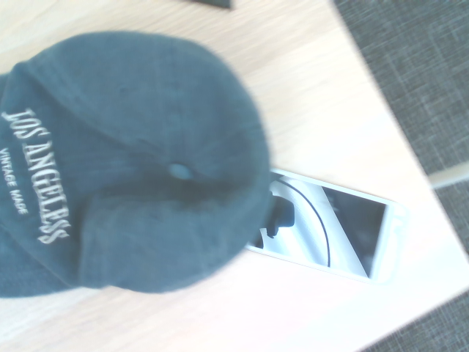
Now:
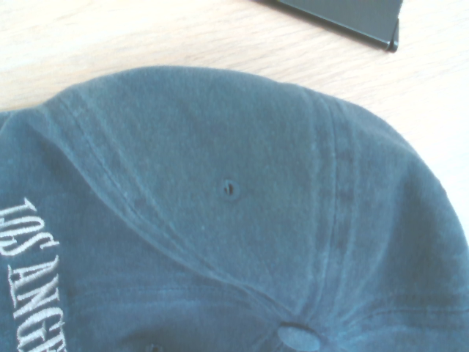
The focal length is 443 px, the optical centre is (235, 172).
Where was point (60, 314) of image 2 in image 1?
[56, 173]
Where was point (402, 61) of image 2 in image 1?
[243, 14]
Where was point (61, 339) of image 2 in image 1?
[58, 187]
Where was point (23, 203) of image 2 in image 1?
[26, 111]
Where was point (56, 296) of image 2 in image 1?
[52, 163]
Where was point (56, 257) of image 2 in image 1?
[49, 141]
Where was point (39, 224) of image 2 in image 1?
[36, 122]
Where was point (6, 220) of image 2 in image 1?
[19, 119]
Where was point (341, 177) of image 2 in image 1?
[173, 75]
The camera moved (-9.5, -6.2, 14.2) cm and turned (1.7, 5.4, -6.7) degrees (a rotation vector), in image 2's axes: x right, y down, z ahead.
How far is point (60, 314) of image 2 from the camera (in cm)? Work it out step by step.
Match in image 1: (56, 173)
Lens distortion: small
Corrected for the turn = (56, 173) rotated by (-1.7, -5.4, 6.7) degrees = (6, 162)
Parallax in y = 162 - 314 = -152 px
Pixels from centre = 162 - 172 = -10 px
Depth = (focal length * move down - pixels from centre * move ahead) / parallax = (443 * (-6.2) - (-10) * 14.2) / (-152) = (-2746.6 - (-142)) / (-152) = -2604.6 / (-152) = 17.1 cm
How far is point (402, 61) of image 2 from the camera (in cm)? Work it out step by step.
Match in image 1: (243, 14)
Lens distortion: small
Corrected for the turn = (243, 14) rotated by (-1.7, -5.4, 6.7) degrees = (219, 28)
Parallax in x = 219 - 402 = -183 px
Pixels from centre = 219 - 235 = -16 px
Depth = (focal length * move right - pixels from centre * move ahead) / parallax = (443 * (-9.5) - (-16) * 14.2) / (-183) = (-4208.5 - (-227.2)) / (-183) = -3981.3 / (-183) = 21.8 cm
